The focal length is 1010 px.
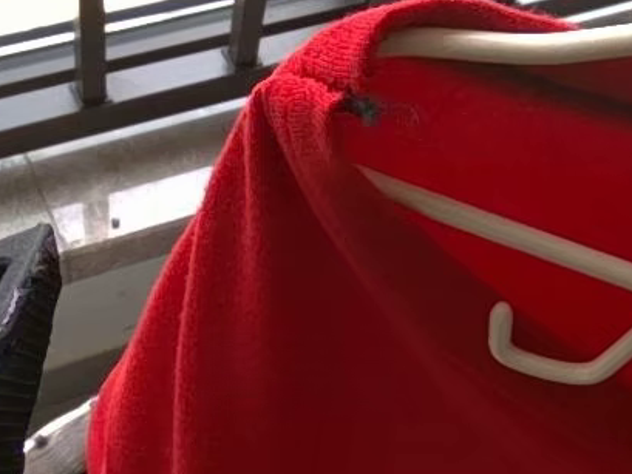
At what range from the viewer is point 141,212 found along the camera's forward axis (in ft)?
2.618

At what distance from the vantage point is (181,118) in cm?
85.0

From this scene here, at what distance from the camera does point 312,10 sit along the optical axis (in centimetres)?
87.7

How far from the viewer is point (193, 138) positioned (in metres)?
0.846

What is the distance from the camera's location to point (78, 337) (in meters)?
0.891

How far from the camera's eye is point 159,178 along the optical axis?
820 millimetres

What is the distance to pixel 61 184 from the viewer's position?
31.24 inches

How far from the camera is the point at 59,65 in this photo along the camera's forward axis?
779 mm
